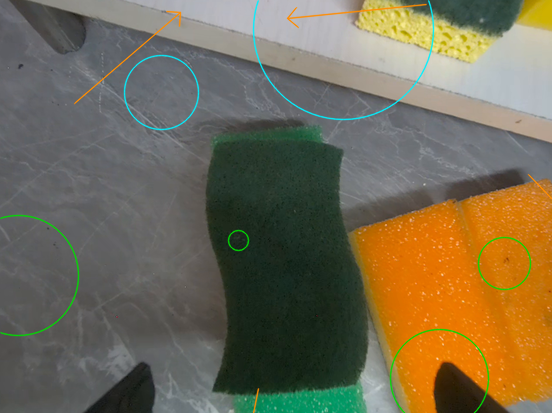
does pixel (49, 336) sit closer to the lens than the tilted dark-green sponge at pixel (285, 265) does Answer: no
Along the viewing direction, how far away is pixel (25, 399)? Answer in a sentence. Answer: The camera is separated from pixel (25, 399) by 6.3 inches.
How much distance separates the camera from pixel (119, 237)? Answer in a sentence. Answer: Pixel (119, 237) lies at roughly 7.1 inches from the camera.
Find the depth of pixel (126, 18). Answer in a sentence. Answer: The distance between the lens and pixel (126, 18) is 5.8 inches.
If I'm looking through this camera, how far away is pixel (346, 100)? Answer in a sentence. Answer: Seen from the camera, pixel (346, 100) lies at a depth of 8.2 inches.
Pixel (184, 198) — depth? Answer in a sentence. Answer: The camera is separated from pixel (184, 198) by 7.4 inches.
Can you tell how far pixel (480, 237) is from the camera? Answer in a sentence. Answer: Pixel (480, 237) lies at roughly 6.7 inches from the camera.
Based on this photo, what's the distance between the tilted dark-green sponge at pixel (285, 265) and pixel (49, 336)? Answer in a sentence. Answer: Between the tilted dark-green sponge at pixel (285, 265) and pixel (49, 336), the distance is 5.5 inches.
